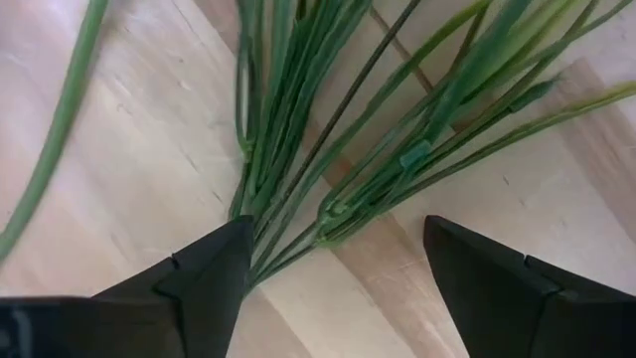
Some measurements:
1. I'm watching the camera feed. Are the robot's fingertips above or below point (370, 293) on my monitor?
Above
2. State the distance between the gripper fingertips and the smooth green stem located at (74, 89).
Approximately 11.4 cm
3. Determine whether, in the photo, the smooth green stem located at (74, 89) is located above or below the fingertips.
Above
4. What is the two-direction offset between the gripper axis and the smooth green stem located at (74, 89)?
Left by 10.1 cm and up by 4.5 cm
